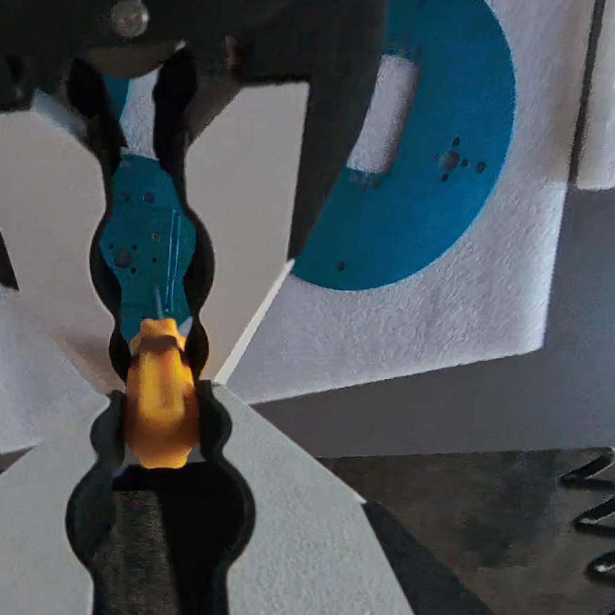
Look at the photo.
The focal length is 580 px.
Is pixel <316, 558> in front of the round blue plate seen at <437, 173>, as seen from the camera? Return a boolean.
true
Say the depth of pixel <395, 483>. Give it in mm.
~1202 mm
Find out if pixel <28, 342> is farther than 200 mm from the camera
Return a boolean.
true
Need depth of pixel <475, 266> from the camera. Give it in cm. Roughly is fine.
~31 cm
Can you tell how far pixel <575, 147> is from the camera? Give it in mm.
~316 mm
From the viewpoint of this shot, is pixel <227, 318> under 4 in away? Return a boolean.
false
